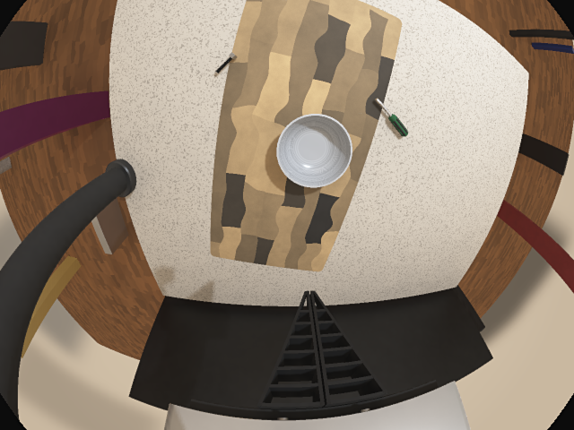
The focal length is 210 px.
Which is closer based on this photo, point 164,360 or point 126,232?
point 164,360

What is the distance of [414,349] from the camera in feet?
1.579

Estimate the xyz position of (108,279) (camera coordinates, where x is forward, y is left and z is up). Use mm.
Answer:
(1679, 2012, -731)

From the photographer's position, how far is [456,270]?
0.601 metres

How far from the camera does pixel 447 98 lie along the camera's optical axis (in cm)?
31.6

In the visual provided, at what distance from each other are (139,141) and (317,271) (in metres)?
0.533

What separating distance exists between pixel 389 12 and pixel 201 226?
24.20 inches

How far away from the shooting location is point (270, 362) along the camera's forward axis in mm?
473

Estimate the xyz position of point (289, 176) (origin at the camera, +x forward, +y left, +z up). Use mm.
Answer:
(360, -4, 66)

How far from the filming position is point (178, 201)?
42.3cm

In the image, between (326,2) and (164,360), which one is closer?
(326,2)

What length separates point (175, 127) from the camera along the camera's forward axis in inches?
13.52

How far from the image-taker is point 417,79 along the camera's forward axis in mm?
303

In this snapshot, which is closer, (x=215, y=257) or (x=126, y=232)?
(x=215, y=257)

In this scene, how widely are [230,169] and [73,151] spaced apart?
5.673ft

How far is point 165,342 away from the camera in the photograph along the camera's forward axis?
472mm

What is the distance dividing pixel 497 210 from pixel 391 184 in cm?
51.1
